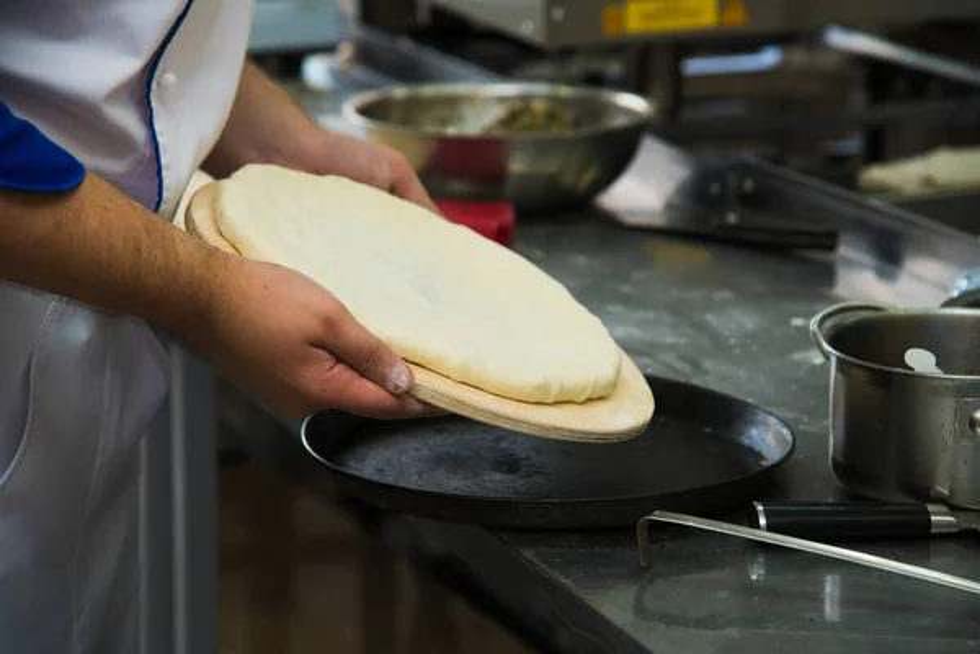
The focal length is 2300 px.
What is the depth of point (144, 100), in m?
1.708
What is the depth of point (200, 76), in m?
1.750
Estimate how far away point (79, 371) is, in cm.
177.2
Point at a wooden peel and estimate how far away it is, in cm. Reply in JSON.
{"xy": [489, 406], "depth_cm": 153.2}
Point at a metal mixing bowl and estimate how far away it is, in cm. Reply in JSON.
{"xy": [510, 152], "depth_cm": 227.6}
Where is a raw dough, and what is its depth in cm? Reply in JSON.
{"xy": [425, 283], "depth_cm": 167.0}
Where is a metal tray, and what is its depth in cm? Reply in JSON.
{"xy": [557, 471], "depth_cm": 164.1}
